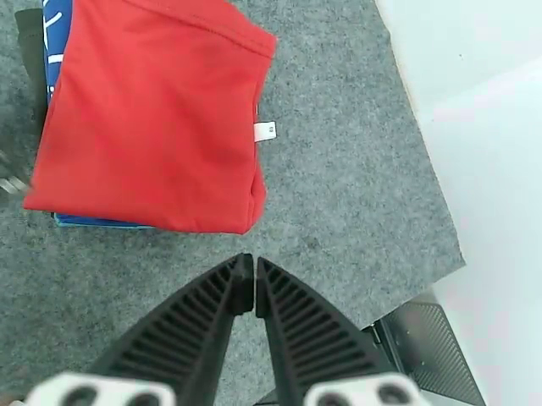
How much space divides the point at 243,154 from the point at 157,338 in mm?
194

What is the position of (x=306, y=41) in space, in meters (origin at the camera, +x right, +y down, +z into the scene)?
(0.030, -0.175, 0.413)

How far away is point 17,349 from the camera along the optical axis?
0.261 m

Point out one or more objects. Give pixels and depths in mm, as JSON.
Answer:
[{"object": "red shirt", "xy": [152, 111], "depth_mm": 260}]

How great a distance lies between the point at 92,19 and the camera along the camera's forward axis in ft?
0.833

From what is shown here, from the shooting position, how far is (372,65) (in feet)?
1.490

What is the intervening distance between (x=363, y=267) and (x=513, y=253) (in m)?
0.299

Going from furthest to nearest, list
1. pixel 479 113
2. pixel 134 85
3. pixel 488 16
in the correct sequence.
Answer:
pixel 479 113 > pixel 488 16 > pixel 134 85

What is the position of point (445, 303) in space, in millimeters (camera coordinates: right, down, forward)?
(395, 238, 914)

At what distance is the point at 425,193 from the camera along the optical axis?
1.543 feet

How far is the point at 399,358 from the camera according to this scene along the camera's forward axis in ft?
4.007

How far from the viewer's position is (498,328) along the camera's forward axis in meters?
0.744

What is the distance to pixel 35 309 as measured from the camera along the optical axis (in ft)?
0.886

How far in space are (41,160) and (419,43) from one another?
1.363ft

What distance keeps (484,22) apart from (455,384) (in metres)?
0.953

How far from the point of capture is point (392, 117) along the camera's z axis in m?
0.460

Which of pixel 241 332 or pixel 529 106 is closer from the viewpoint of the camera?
pixel 241 332

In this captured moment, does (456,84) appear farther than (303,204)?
Yes
